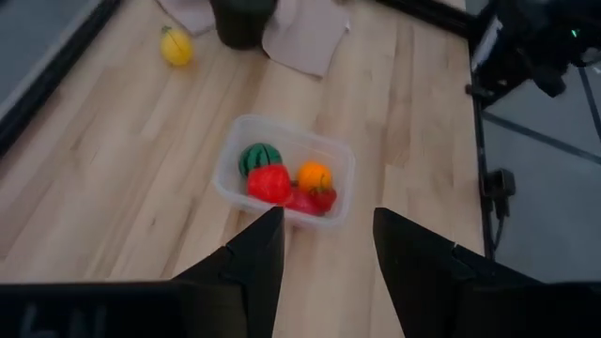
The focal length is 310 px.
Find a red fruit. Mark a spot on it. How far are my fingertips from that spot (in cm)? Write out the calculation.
Where the fingertips would meet: at (330, 225), depth ~ 11.0 cm
Red fruit: at (269, 187), depth ~ 37.5 cm
Ahead = object depth - fingertip depth = 37.5 - 11.0 = 26.5 cm
Right of the fingertips ~ -5.0 cm
Down from the fingertips ~ 0.0 cm
Distance = sqrt(ahead**2 + right**2 + down**2) = sqrt(26.5**2 + (-5.0)**2 + 0.0**2) = 27.0 cm
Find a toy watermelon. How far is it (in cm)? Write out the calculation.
Position in the image: (259, 155)
Edges: (239, 165), (276, 149)
Size in the image = sqrt((276 - 239)**2 + (165 - 149)**2) = 40 px
Physical size ~ 5.6 cm
Distance = focal length * physical size / size in the image = 310 * 5.6 / 40 = 43.4 cm
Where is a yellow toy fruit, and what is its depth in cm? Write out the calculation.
Position in the image: (176, 43)
Edges: (176, 30), (176, 65)
Size in the image = 65 - 30 = 35 px
Physical size ~ 5.4 cm
Distance = focal length * physical size / size in the image = 310 * 5.4 / 35 = 47.8 cm
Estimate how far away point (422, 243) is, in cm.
7.5
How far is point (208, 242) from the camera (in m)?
0.411
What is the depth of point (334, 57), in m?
0.614
